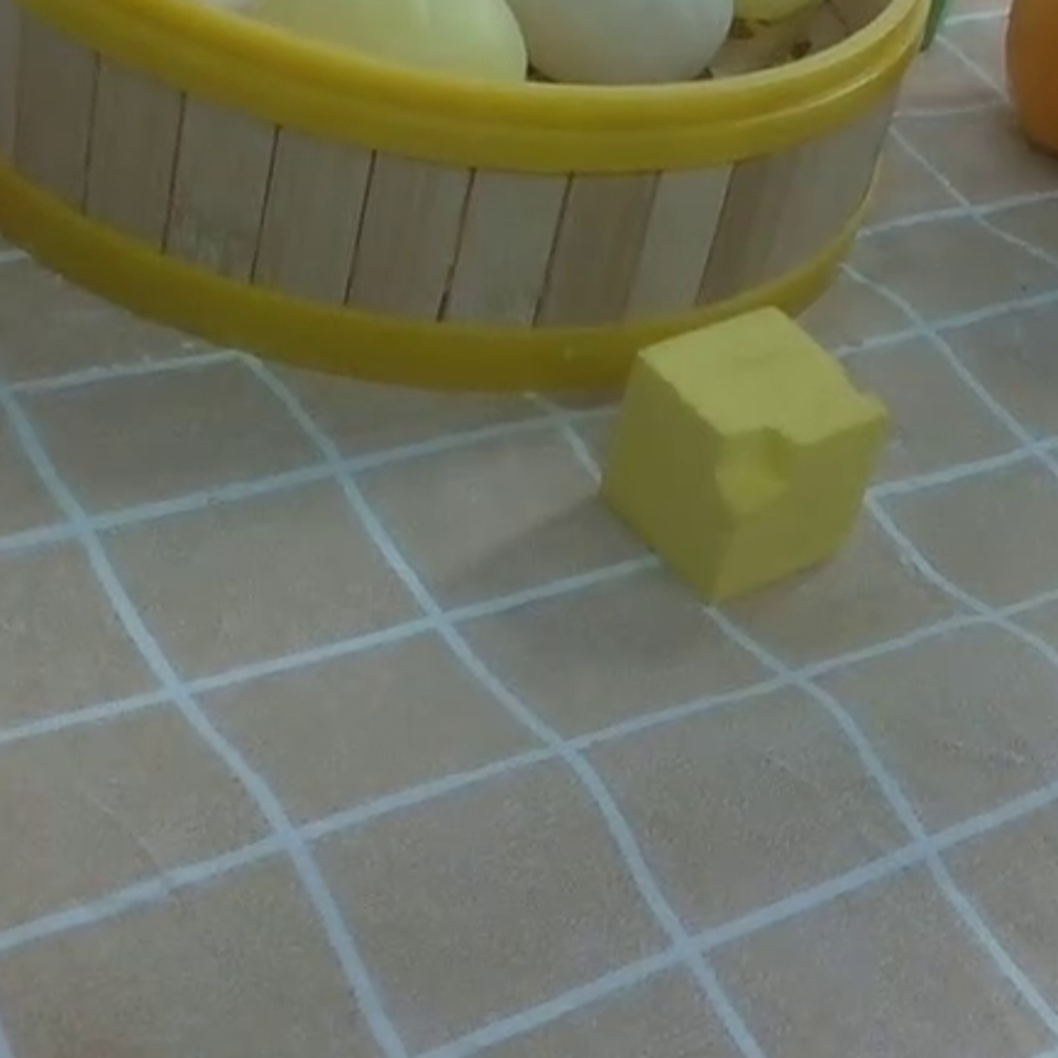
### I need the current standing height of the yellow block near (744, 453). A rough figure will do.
Around 33 mm.

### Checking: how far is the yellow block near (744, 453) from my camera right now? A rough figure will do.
Around 387 mm.

